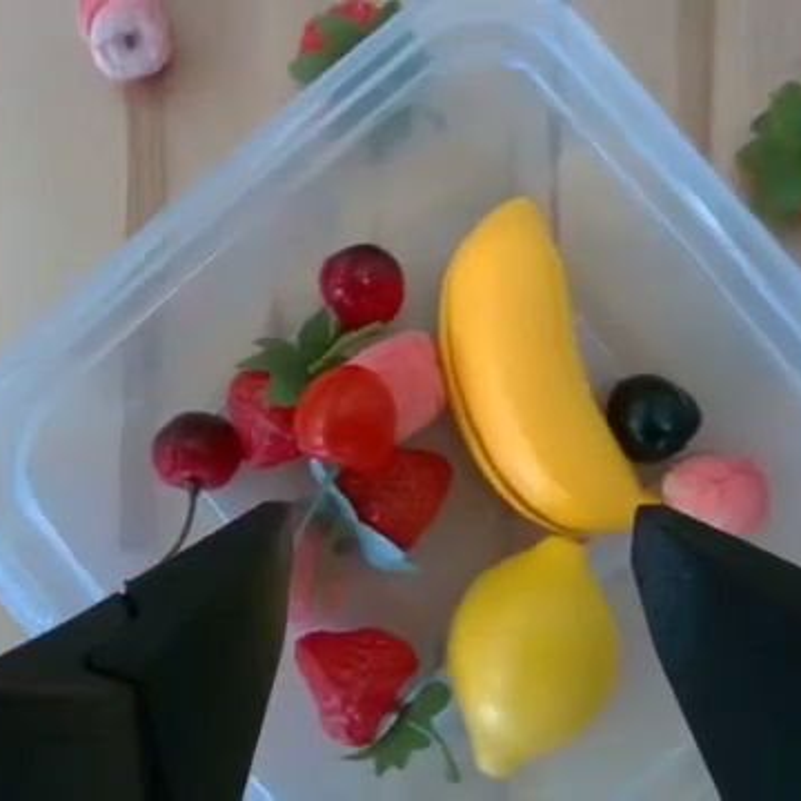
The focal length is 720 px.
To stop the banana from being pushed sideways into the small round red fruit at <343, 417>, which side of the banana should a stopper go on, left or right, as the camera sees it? Left
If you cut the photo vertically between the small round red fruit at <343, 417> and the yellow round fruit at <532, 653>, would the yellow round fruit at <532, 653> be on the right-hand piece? Yes
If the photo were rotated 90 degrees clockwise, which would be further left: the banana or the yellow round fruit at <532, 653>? The yellow round fruit
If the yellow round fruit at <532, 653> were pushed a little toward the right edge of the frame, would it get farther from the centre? Yes
